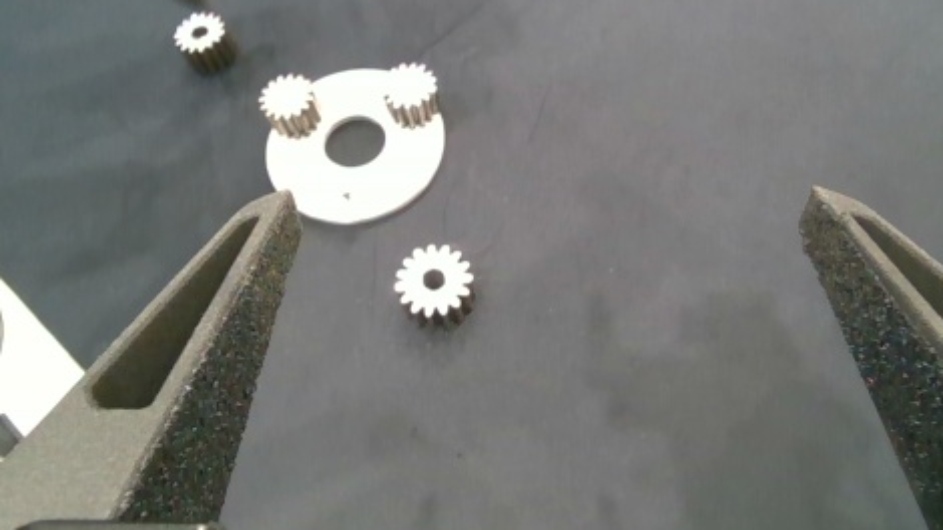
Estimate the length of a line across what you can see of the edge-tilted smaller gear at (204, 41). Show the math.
Real size ≈ 5.0 cm
Opposite edges: (191, 17), (219, 70)
Apparent size = √((219 - 191)² + (70 - 17)²) = 60 px
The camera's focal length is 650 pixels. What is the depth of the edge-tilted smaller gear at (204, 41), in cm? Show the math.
Distance from the camera = focal length · real size / apparent size = 650 · 5.0 / 60 = 54.2 cm
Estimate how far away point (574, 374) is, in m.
0.427
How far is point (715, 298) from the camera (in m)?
0.443
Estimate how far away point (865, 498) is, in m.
0.387
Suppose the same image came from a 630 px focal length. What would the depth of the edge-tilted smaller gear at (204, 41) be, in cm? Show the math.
Distance from the camera = focal length · real size / apparent size = 630 · 5.0 / 60 = 52.5 cm
